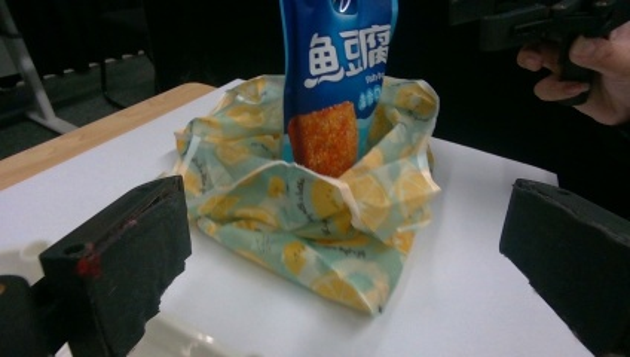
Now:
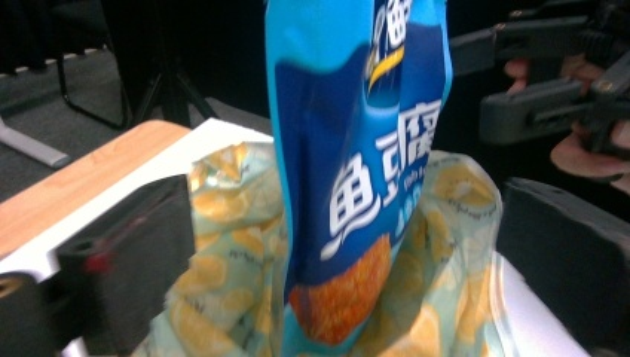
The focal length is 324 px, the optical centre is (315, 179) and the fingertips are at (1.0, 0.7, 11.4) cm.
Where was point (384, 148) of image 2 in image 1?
[345, 37]
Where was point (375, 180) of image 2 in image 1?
[340, 56]
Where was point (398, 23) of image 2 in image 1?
out of view
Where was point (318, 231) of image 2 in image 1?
[302, 66]
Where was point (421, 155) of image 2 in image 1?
[378, 62]
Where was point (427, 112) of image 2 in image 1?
[380, 31]
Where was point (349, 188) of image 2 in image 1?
[322, 53]
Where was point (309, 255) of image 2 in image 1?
[297, 79]
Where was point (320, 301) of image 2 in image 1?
[307, 129]
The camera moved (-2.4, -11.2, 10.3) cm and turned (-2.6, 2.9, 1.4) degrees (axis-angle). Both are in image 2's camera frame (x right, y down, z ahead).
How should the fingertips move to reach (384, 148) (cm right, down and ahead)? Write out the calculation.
Match in image 1: (345, 37)
Lens distortion: small
Corrected for the turn = (345, 37) rotated by (2.6, -2.9, -1.4) degrees = (325, 19)
Disparity in y = 19 - 148 = -129 px
Pixels from centre = 19 - 179 = -160 px
Depth = (focal length · move down - pixels from centre · move ahead) / disparity = (324 · (-11.2) - (-160) · 10.3) / (-129) = (-3628.8 - (-1648)) / (-129) = -1980.8 / (-129) = 15.4 cm
Right of the camera = (x - centre x) · depth / focal length = (384 - 315) · 15.4 / 324 = 3.3 cm
Down from the camera = (y - centre y) · depth / focal length = (148 - 179) · 15.4 / 324 = -1.5 cm
Offset = (right, down, depth) - fingertips = (3.3, -1.5, 15.4) - (1.0, 0.7, 11.4) = (2.3, -2.2, 4.0) cm
Is that point where the fingertips would close? no
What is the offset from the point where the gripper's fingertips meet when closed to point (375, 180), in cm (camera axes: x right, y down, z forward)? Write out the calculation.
Match in image 1: (340, 56)
Lens distortion: small
Corrected for the turn = (340, 56) rotated by (2.6, -2.9, -1.4) degrees = (321, 39)
Disparity in y = 39 - 180 = -141 px
Pixels from centre = 39 - 179 = -140 px
Depth = (focal length · move down - pixels from centre · move ahead) / disparity = (324 · (-11.2) - (-140) · 10.3) / (-141) = (-3628.8 - (-1442)) / (-141) = -2186.8 / (-141) = 15.5 cm
Right of the camera = (x - centre x) · depth / focal length = (375 - 315) · 15.5 / 324 = 2.9 cm
Down from the camera = (y - centre y) · depth / focal length = (180 - 179) · 15.5 / 324 = 0.0 cm
Offset = (right, down, depth) - fingertips = (2.9, 0.0, 15.5) - (1.0, 0.7, 11.4) = (1.9, -0.7, 4.1) cm
Is that point where the fingertips would close? no
